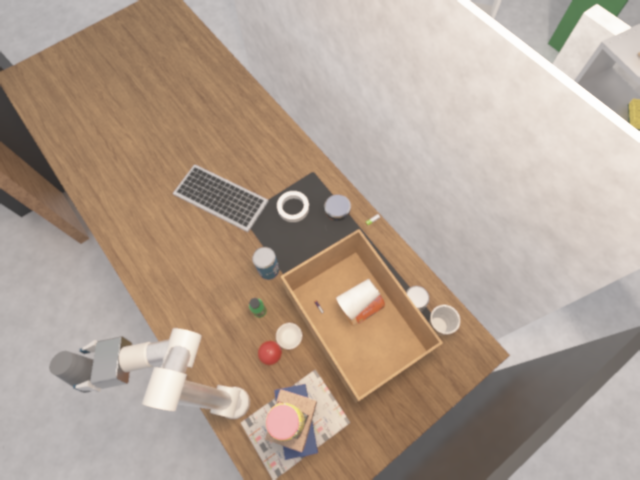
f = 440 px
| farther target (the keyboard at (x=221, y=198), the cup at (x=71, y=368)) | keyboard |
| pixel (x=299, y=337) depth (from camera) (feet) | 4.3 |
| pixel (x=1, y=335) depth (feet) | 7.0 |
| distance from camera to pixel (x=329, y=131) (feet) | 7.1 |
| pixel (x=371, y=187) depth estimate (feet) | 7.1 |
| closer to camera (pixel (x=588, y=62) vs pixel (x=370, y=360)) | pixel (x=370, y=360) |
